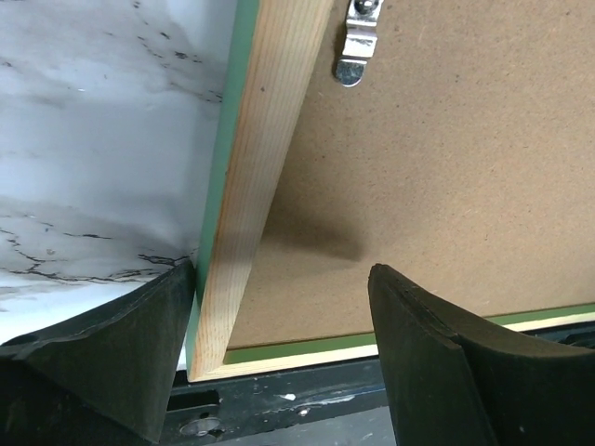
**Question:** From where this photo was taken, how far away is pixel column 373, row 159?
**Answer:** Roughly 12.8 cm

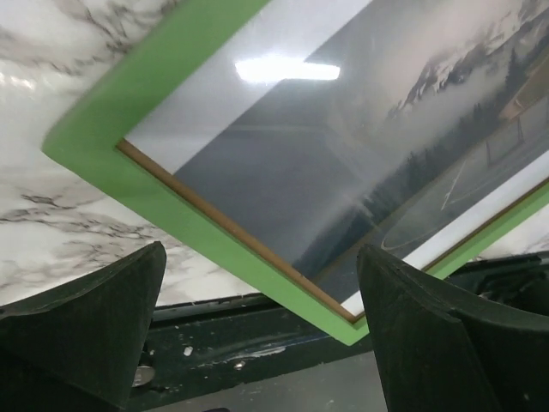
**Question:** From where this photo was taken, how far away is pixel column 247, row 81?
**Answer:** Roughly 17.8 cm

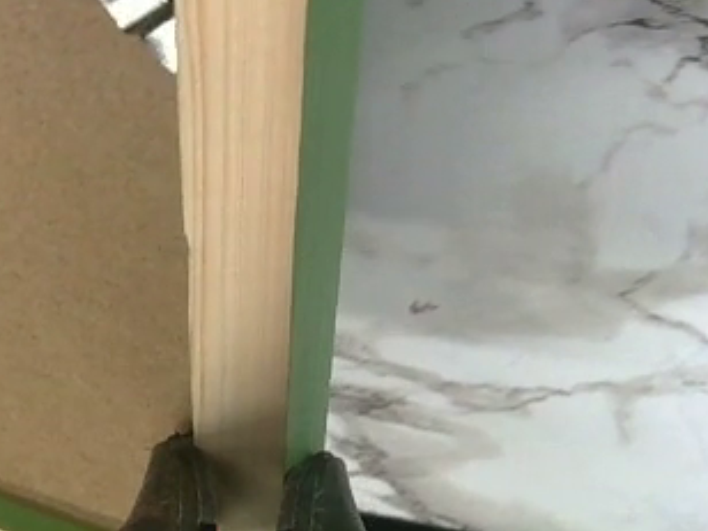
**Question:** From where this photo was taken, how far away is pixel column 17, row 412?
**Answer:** Roughly 16.3 cm

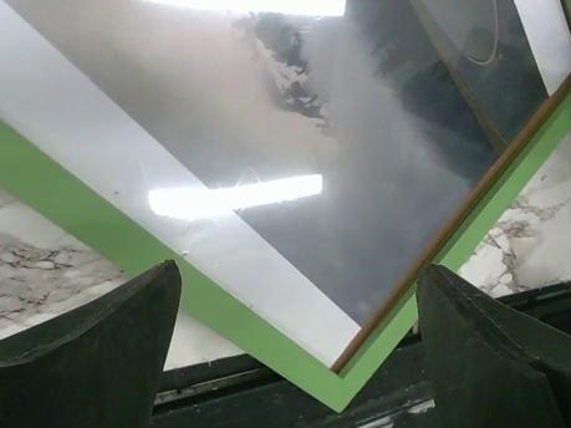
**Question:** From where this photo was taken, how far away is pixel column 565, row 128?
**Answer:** Roughly 35.7 cm

